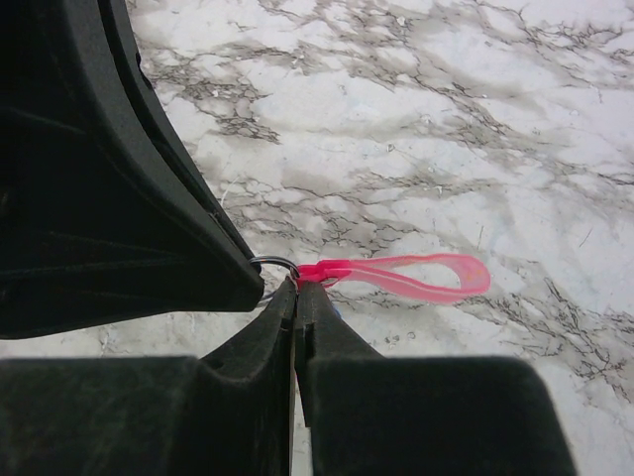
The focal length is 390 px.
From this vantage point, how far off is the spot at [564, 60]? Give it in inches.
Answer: Measured from the camera, the spot at [564, 60] is 15 inches away.
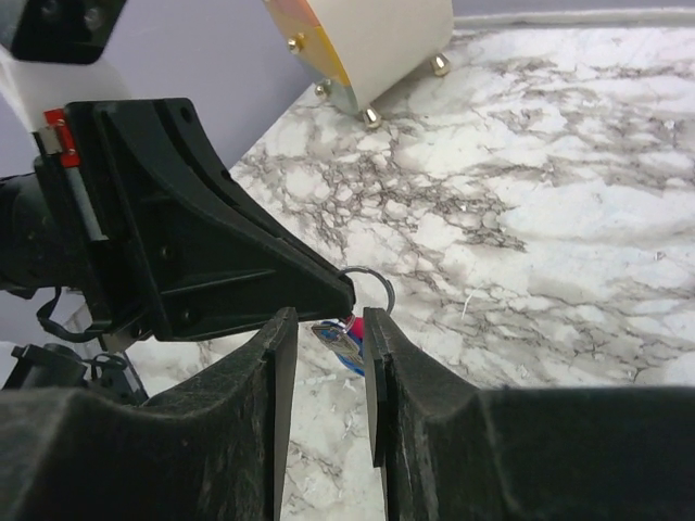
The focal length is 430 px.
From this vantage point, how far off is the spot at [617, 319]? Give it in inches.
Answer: Measured from the camera, the spot at [617, 319] is 13 inches away.
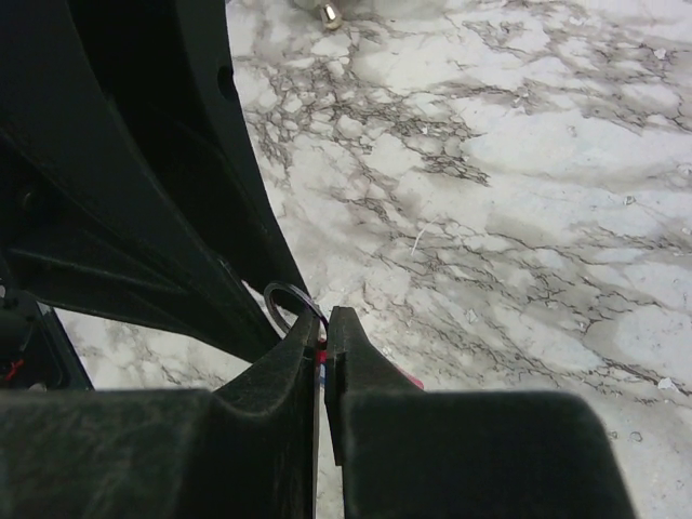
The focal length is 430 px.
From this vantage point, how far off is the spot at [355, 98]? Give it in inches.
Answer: Measured from the camera, the spot at [355, 98] is 18 inches away.
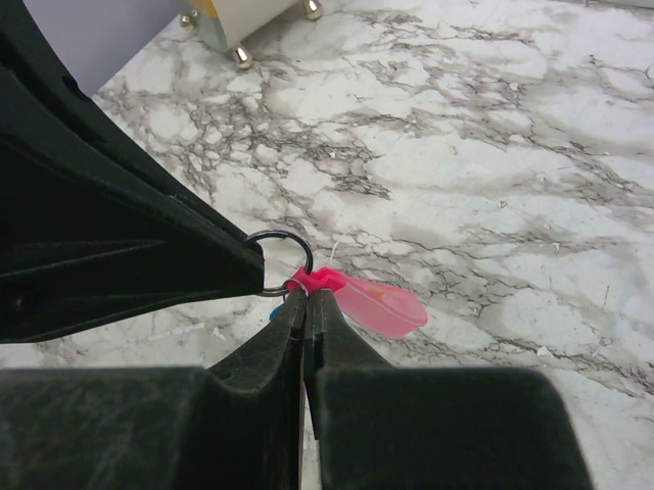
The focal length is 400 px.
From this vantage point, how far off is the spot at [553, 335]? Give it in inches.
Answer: Measured from the camera, the spot at [553, 335] is 12 inches away.
